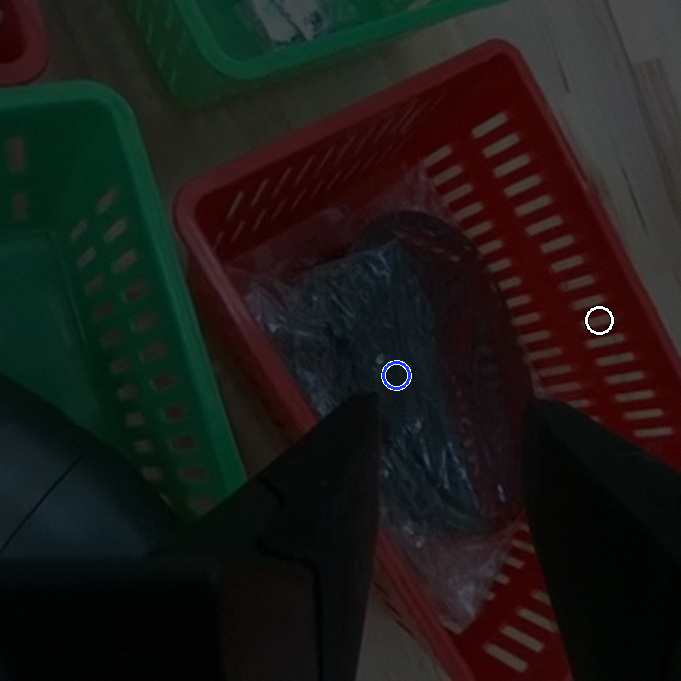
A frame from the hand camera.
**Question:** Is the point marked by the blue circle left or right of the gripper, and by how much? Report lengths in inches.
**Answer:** left: 0.3

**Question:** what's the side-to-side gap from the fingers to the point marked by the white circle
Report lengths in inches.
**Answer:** right: 2.3

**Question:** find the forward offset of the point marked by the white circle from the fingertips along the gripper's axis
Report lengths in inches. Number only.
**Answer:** 4.2

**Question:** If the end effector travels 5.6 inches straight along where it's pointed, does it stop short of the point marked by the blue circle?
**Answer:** No.

